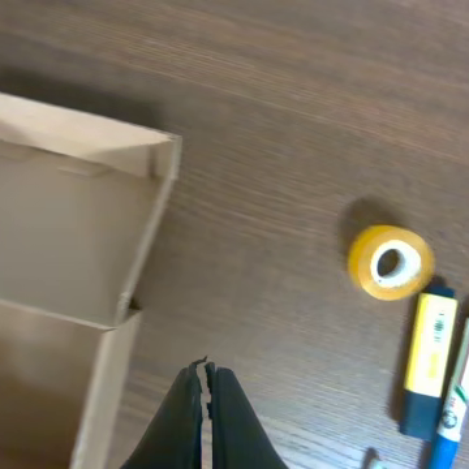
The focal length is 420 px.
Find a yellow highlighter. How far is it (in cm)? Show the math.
Location: (437, 300)
Opposite edges: (416, 437), (440, 287)
Span in pixels = √((440 − 416)² + (437 − 287)²) = 152 px
Real span ≈ 11.4 cm
Distance from the camera = focal length × real span ÷ span in pixels = 420 × 11.4 ÷ 152 = 31.5 cm
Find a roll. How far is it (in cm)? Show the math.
Location: (390, 285)
Opposite edges: (348, 263), (433, 263)
Span in pixels = 433 − 348 = 85 px
Real span ≈ 6.6 cm
Distance from the camera = focal length × real span ÷ span in pixels = 420 × 6.6 ÷ 85 = 32.6 cm
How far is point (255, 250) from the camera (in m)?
0.34
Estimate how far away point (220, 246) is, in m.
0.34
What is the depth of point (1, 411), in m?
0.33
